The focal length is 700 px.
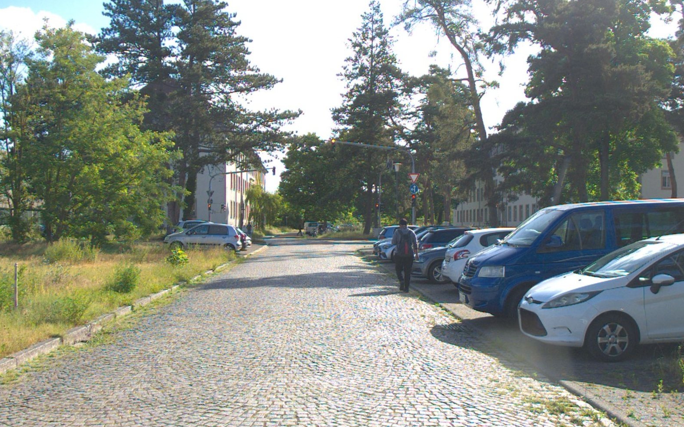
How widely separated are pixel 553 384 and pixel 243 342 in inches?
155

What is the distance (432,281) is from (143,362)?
43.4 ft

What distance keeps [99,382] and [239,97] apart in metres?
52.5

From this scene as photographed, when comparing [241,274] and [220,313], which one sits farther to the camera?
[241,274]

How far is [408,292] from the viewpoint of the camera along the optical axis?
17.2 metres

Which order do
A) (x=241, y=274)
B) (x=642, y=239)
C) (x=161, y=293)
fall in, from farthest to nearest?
(x=241, y=274) → (x=161, y=293) → (x=642, y=239)

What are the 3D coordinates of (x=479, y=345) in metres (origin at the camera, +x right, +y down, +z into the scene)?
(1.92, 1.75, 9.83)

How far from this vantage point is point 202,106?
52.4m

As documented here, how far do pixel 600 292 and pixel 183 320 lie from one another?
21.7ft

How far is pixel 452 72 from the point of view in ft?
169

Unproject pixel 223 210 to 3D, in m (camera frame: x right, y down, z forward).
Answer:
(-12.41, -0.30, 73.53)

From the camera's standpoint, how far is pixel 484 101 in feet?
169

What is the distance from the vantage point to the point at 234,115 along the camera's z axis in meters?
51.9

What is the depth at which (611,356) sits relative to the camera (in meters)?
8.58

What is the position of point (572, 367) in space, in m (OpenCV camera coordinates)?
(2.69, 1.71, 8.20)

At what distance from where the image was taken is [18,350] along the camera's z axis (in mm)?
8355

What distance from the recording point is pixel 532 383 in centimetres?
749

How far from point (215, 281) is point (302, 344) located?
11090 millimetres

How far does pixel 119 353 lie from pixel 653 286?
666 centimetres

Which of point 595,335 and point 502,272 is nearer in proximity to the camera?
point 595,335

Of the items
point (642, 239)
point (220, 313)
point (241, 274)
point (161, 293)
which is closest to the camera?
point (642, 239)

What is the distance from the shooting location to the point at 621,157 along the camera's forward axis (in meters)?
44.7

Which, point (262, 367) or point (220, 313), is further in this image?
point (220, 313)
